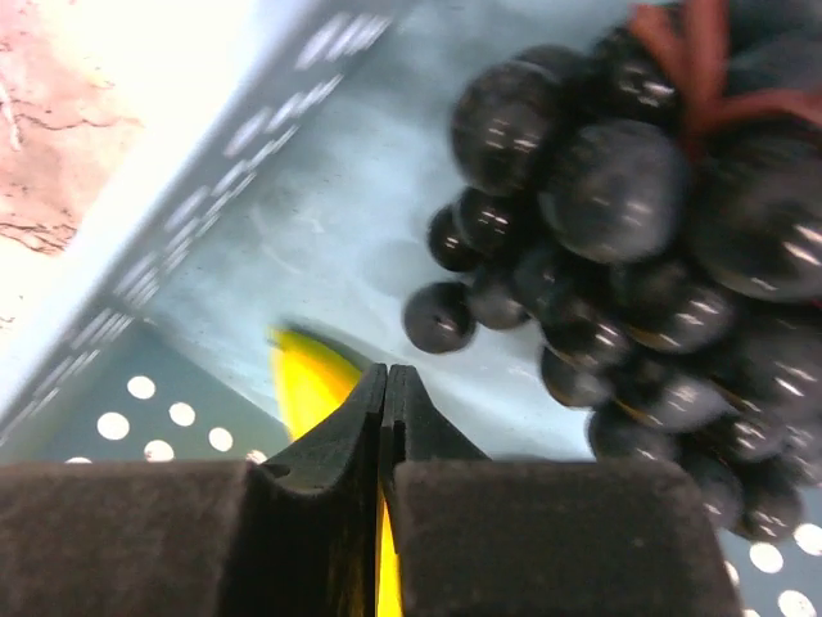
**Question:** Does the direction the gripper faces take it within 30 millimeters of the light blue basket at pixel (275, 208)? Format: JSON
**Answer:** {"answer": false}

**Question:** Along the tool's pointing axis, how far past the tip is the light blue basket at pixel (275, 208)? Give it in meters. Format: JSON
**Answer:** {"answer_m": 0.031}

